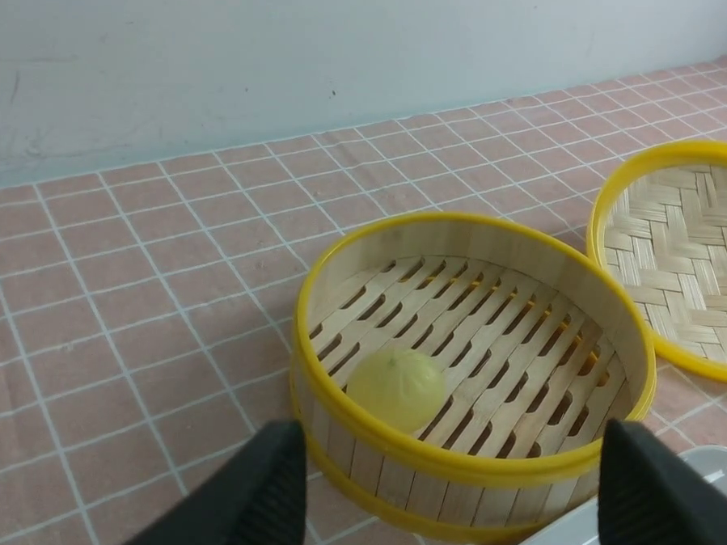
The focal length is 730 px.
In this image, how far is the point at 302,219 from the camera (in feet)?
1.870

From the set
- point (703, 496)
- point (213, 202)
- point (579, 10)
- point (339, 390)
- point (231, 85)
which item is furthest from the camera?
point (579, 10)

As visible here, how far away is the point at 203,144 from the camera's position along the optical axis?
0.689 meters

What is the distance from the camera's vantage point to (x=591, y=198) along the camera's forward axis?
0.641 meters

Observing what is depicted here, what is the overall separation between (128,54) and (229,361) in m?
0.293

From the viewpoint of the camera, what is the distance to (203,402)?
1.408 ft

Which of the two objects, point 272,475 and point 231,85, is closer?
point 272,475

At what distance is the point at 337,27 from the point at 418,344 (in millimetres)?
361

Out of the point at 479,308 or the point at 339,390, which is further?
the point at 479,308

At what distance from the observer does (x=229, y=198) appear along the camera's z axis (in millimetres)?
579

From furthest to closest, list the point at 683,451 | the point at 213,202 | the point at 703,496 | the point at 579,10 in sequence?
1. the point at 579,10
2. the point at 213,202
3. the point at 683,451
4. the point at 703,496

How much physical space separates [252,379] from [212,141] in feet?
1.046

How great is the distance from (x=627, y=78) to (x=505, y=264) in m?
0.463

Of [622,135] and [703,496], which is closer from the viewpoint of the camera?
[703,496]

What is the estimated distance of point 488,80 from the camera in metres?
0.813

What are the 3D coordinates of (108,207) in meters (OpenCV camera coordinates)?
(-0.185, -0.048, 0.555)

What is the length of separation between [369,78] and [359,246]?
1.017ft

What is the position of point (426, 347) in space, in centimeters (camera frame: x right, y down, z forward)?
(3.8, 4.6, 44.1)

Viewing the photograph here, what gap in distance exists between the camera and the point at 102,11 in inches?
22.62

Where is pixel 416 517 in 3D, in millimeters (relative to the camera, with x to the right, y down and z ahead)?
(27, 125, 370)

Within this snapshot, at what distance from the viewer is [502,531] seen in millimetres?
372

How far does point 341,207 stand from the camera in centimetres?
58.8

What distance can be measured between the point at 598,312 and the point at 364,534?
0.213m
